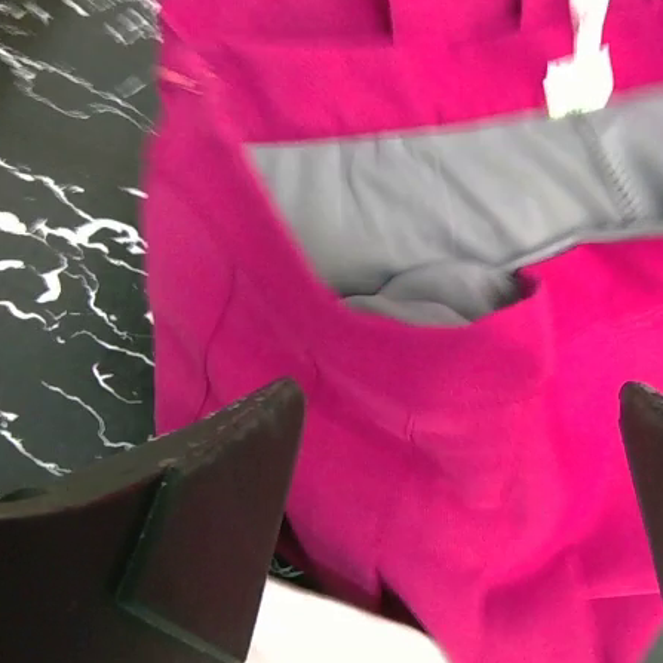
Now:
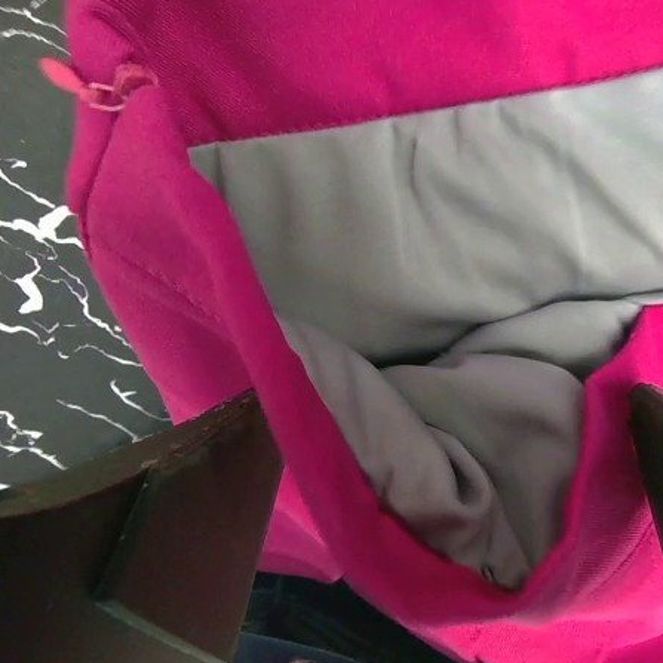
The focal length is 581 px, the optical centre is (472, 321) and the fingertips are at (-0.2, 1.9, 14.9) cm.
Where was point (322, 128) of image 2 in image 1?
[298, 140]
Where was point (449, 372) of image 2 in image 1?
[388, 301]
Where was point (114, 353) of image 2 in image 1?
[104, 339]
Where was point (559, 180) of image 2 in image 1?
[436, 179]
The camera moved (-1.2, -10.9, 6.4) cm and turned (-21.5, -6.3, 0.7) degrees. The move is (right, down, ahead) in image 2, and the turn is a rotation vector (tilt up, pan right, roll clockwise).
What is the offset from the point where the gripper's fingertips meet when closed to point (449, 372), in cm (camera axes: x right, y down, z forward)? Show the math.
Same point in image 1: (388, 301)
Lens distortion: small
Corrected for the turn = (388, 301) rotated by (21.5, 6.3, -0.7) degrees = (447, 71)
Parallax in y = 71 - 372 = -301 px
Pixels from centre = 71 - 321 = -250 px
Depth = (focal length × move down - pixels from centre × move ahead) / parallax = (581 × (-10.9) - (-250) × 6.4) / (-301) = (-6332.9 - (-1600)) / (-301) = -4732.9 / (-301) = 15.7 cm
Right of the camera = (x - centre x) × depth / focal length = (449 - 472) × 15.7 / 581 = -0.6 cm
Down from the camera = (y - centre y) × depth / focal length = (372 - 321) × 15.7 / 581 = 1.4 cm
Offset = (right, down, depth) - fingertips = (-0.6, 1.4, 15.7) - (-0.2, 1.9, 14.9) = (-0.4, -0.5, 0.8) cm
Would the fingertips close on that exact spot? maybe
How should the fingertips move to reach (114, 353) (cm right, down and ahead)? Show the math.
Same point in image 1: (104, 339)
Lens distortion: small
Corrected for the turn = (104, 339) rotated by (21.5, 6.3, -0.7) degrees = (169, 123)
Parallax in y = 123 - 353 = -230 px
Pixels from centre = 123 - 321 = -198 px
Depth = (focal length × move down - pixels from centre × move ahead) / parallax = (581 × (-10.9) - (-198) × 6.4) / (-230) = (-6332.9 - (-1267.2)) / (-230) = -5065.7 / (-230) = 22.0 cm
Right of the camera = (x - centre x) × depth / focal length = (114 - 472) × 22.0 / 581 = -13.6 cm
Down from the camera = (y - centre y) × depth / focal length = (353 - 321) × 22.0 / 581 = 1.2 cm
Offset = (right, down, depth) - fingertips = (-13.6, 1.2, 22.0) - (-0.2, 1.9, 14.9) = (-13.4, -0.7, 7.1) cm
Would the fingertips close on that exact spot? no
